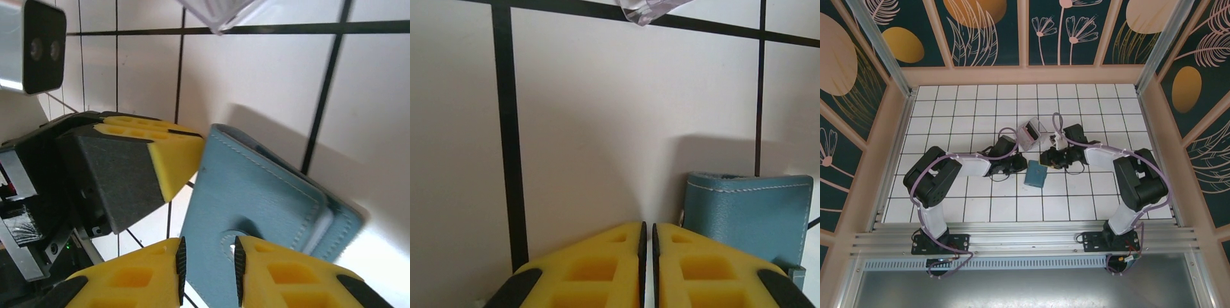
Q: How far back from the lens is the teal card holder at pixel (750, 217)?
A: 10.2 centimetres
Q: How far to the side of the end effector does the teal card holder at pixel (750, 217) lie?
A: 3.4 centimetres right
